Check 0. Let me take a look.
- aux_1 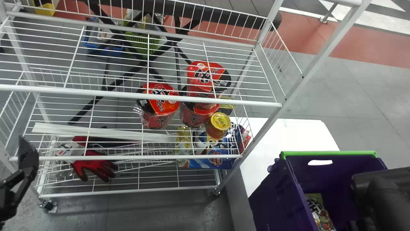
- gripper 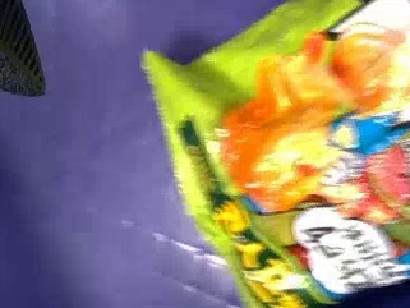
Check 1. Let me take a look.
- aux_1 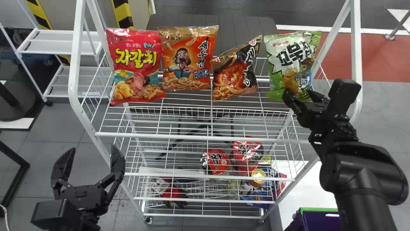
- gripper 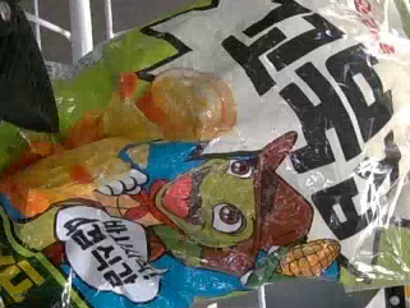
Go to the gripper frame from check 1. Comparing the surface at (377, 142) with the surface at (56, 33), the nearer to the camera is the surface at (377, 142).
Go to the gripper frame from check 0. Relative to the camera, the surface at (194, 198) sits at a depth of 11.2 in.
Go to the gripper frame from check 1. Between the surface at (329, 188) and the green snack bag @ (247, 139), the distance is 1.7 in.
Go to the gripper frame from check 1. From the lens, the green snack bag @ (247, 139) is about 7.8 in away.
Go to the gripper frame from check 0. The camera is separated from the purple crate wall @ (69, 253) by 14.4 in.
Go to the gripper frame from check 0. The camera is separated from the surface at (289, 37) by 9.8 in.
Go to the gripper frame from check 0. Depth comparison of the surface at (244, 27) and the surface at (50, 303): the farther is the surface at (50, 303).
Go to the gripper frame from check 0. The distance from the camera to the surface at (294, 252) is 9.9 in.
